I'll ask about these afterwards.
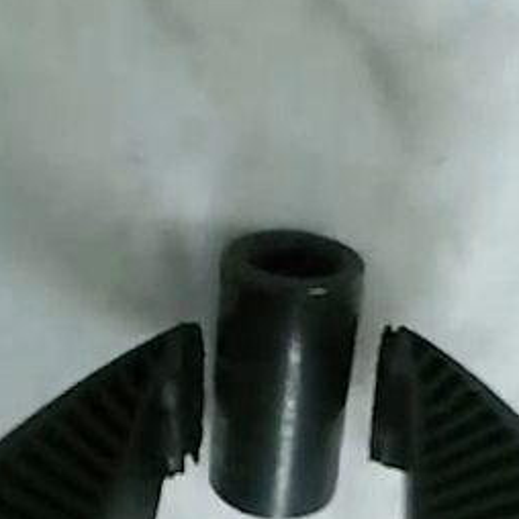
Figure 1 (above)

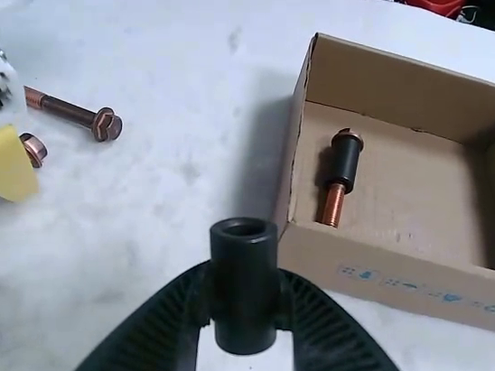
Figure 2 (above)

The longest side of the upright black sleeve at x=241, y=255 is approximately 41 millimetres.
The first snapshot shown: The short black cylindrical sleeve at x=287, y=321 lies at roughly 125 millimetres from the camera.
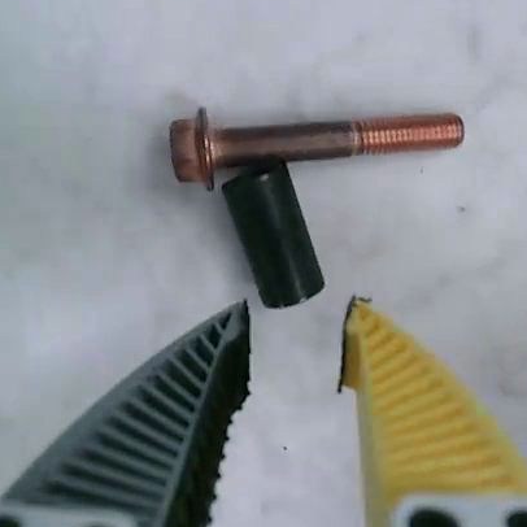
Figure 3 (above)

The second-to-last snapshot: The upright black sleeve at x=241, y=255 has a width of 22 millimetres.
